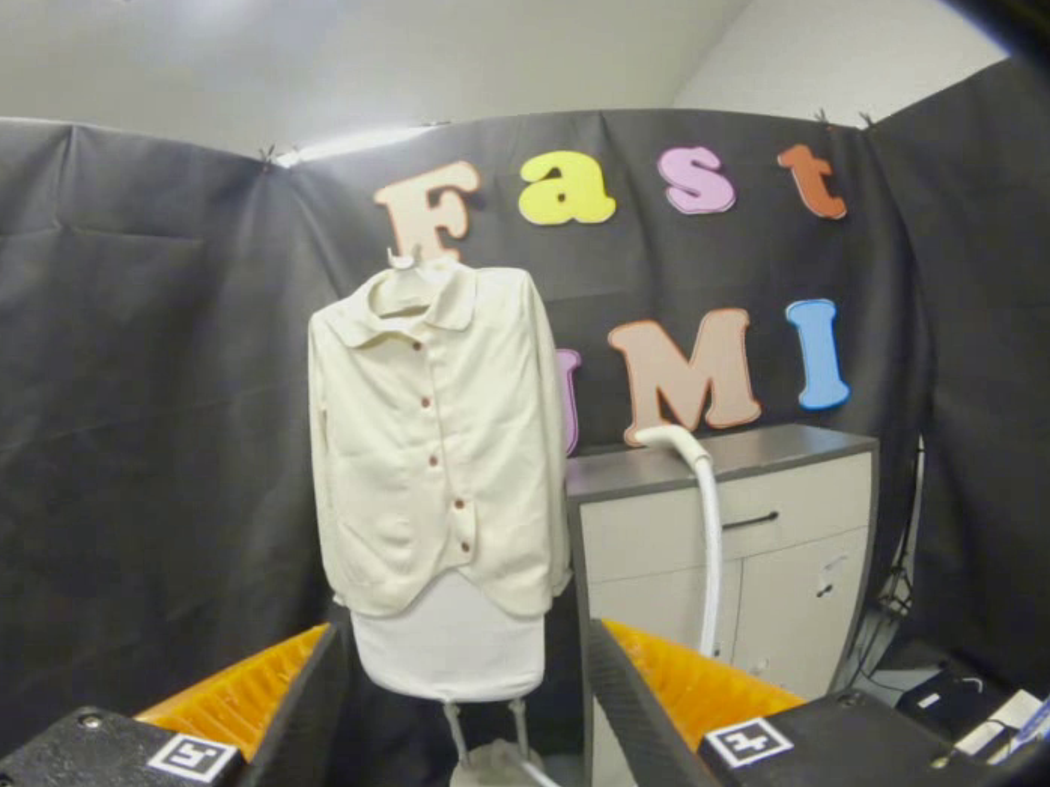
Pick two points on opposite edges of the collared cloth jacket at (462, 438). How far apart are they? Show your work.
Actual span ≈ 42.2 cm
Edge pixels: (312, 446), (563, 434)
Apparent span = √((563 - 312)² + (446 - 434)²) = 251 px
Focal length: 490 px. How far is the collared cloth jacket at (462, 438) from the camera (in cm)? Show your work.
Distance = focal length · actual span / apparent span = 490 · 42.2 / 251 = 82.4 cm
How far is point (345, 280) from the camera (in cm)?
110.5
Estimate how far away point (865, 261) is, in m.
0.932
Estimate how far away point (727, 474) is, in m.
0.653
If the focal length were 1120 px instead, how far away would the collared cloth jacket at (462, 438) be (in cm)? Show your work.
Distance = focal length · actual span / apparent span = 1120 · 42.2 / 251 = 188.3 cm
